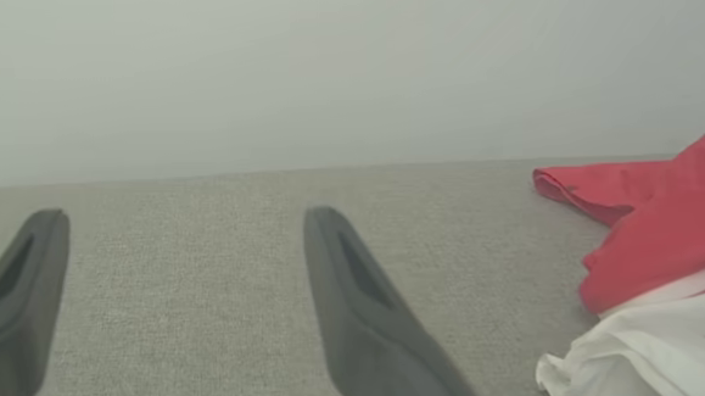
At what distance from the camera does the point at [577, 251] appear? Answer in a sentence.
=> Relative to the camera, the point at [577, 251] sits at a depth of 392 mm.
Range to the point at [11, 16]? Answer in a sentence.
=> The estimated depth of the point at [11, 16] from the camera is 551 mm.
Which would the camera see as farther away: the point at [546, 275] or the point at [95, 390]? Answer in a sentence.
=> In this photo, of the point at [546, 275] and the point at [95, 390], the more distant one is the point at [546, 275].
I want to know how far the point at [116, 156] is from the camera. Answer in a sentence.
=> The point at [116, 156] has a depth from the camera of 639 mm.
